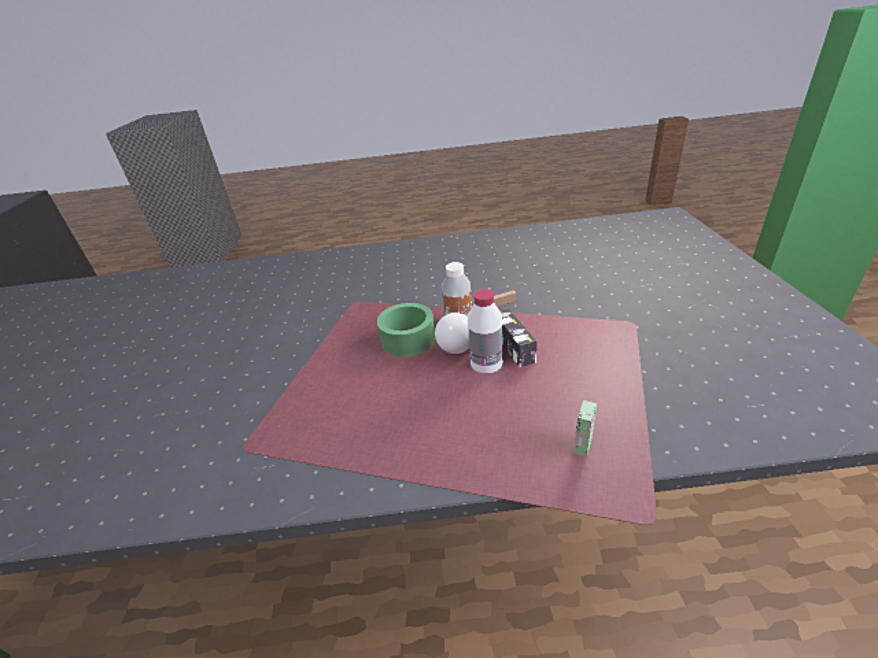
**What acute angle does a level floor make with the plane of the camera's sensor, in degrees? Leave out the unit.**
55

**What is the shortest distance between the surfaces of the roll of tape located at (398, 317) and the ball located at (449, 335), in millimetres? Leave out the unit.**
11

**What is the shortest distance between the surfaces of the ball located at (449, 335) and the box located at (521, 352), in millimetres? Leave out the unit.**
42

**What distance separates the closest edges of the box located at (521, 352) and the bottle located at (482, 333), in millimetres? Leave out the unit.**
17

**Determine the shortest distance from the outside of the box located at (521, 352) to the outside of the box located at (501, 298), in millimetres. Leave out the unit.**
79

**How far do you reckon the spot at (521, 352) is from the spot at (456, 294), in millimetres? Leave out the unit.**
161

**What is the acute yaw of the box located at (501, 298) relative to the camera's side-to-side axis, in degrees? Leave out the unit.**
21

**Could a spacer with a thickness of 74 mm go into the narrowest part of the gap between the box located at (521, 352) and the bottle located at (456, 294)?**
no

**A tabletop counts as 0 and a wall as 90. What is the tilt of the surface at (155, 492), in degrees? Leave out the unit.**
0

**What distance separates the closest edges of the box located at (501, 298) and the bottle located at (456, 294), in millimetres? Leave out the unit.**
44

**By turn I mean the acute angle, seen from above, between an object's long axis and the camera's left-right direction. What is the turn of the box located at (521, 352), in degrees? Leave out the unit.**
72

